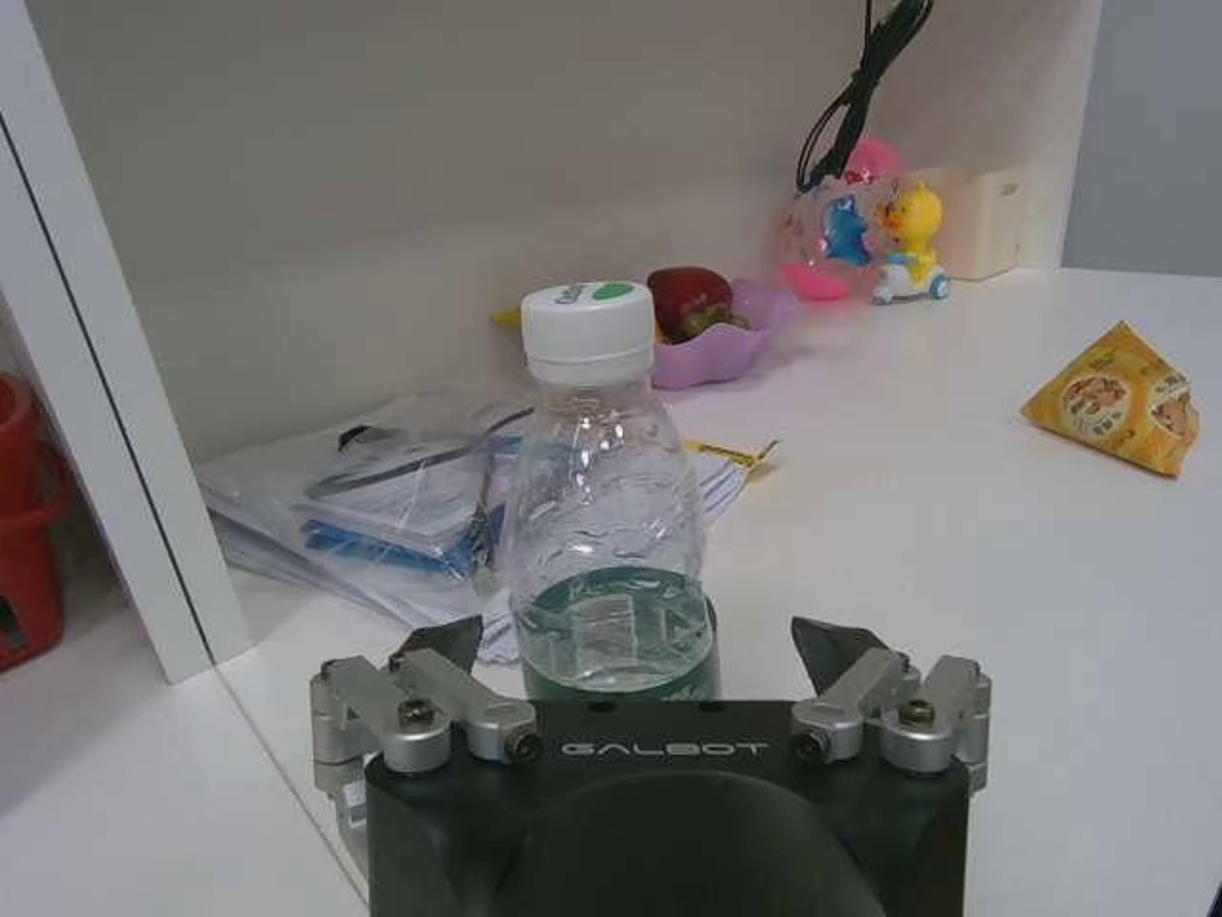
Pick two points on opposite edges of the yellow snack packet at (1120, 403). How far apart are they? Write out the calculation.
Actual span ≈ 6.6 cm
Opposite edges: (1096, 449), (1151, 346)
Span in pixels = √((1151 − 1096)² + (449 − 346)²) = 117 px
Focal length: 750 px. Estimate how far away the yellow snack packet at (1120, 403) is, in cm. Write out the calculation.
Depth = focal length × actual span ÷ span in pixels = 750 × 6.6 ÷ 117 = 42.3 cm
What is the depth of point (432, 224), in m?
0.614
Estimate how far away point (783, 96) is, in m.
0.857
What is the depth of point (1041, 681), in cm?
29.1
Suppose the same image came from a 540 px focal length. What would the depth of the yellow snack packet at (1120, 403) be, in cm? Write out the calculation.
Depth = focal length × actual span ÷ span in pixels = 540 × 6.6 ÷ 117 = 30.5 cm
